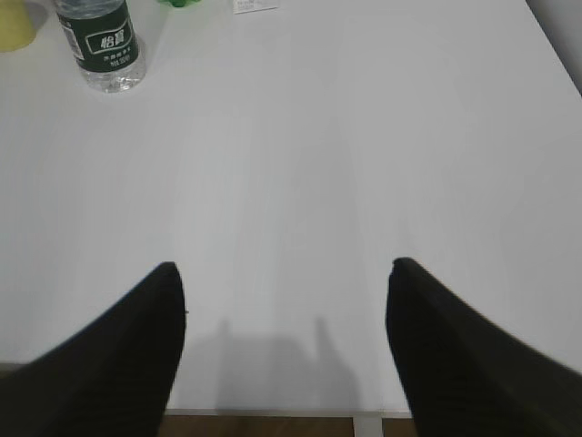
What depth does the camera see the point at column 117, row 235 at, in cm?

About 31.8 cm.

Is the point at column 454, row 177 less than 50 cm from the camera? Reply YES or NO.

YES

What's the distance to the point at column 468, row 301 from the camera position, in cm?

The point at column 468, row 301 sits about 28.4 cm away.

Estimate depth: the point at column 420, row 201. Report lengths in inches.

About 13.0 in from the camera.

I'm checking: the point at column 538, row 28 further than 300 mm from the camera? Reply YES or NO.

YES

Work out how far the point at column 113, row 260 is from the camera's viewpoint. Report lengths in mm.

305 mm.

